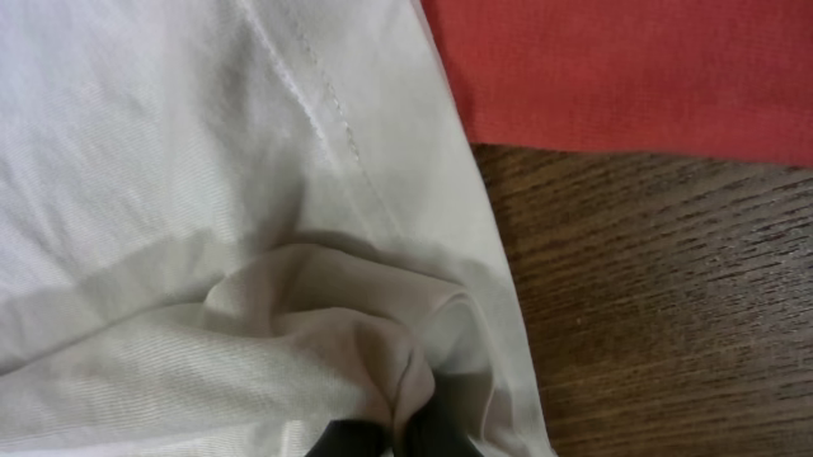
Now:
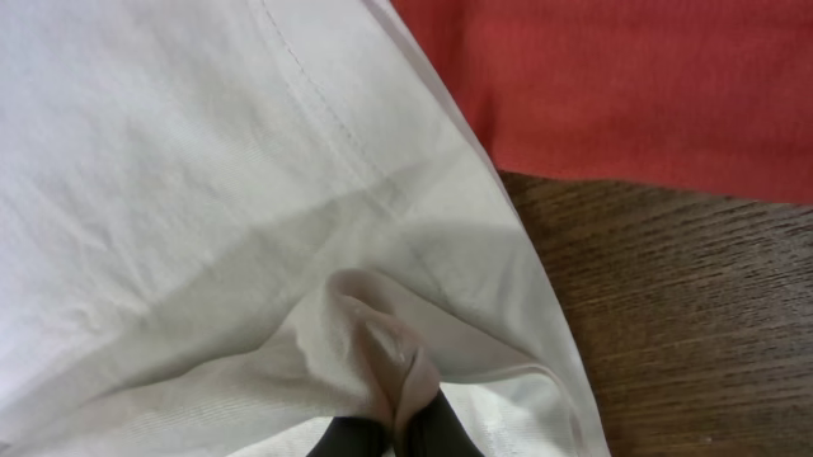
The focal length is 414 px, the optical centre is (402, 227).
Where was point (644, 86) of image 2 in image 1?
[689, 30]
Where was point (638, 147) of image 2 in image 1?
[680, 109]
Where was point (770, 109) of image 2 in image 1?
out of view
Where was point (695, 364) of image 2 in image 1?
[745, 372]
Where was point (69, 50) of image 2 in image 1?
out of view
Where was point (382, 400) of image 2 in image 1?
on the gripper
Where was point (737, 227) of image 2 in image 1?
[802, 205]
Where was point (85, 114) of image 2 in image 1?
out of view
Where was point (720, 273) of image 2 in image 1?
[779, 262]
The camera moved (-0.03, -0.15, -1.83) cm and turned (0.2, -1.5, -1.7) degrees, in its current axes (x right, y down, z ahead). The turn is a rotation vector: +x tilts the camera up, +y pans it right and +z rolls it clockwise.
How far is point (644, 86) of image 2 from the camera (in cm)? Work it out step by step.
In image 1: (689, 30)
Lens distortion: small
Corrected for the turn = (689, 30) rotated by (-0.2, 1.5, 1.7) degrees = (711, 37)
Disparity in x = 711 - 644 = 67 px
Pixels from centre = 711 - 402 = 309 px
Depth = (focal length * move right - pixels from centre * move ahead) / disparity = (414 * (-0.03) - 309 * (-1.83)) / 67 = (-12.42 - (-565.47)) / 67 = 553.05 / 67 = 8.3 cm
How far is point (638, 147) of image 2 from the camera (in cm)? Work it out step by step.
In image 1: (680, 109)
Lens distortion: small
Corrected for the turn = (680, 109) rotated by (-0.2, 1.5, 1.7) degrees = (699, 117)
Disparity in x = 699 - 638 = 61 px
Pixels from centre = 699 - 402 = 297 px
Depth = (focal length * move right - pixels from centre * move ahead) / disparity = (414 * (-0.03) - 297 * (-1.83)) / 61 = (-12.42 - (-543.51)) / 61 = 531.09 / 61 = 8.7 cm
